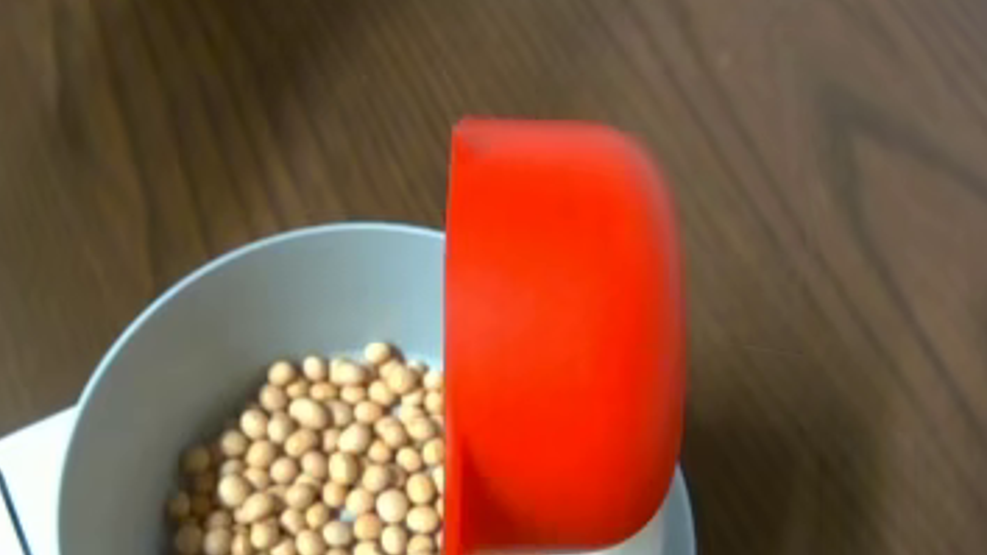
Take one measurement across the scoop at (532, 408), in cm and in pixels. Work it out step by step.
Physical size ~ 2.9 cm
Edge pixels: (443, 407), (680, 410)
Size in the image = sqrt((680 - 443)**2 + (410 - 407)**2) = 237 px
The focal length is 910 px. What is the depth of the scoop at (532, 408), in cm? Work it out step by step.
Depth = focal length * physical size / size in the image = 910 * 2.9 / 237 = 11.1 cm
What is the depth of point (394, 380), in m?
0.225
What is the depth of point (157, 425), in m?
0.203
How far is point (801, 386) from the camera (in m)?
0.283
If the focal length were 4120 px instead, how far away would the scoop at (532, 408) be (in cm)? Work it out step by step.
Depth = focal length * physical size / size in the image = 4120 * 2.9 / 237 = 50.4 cm
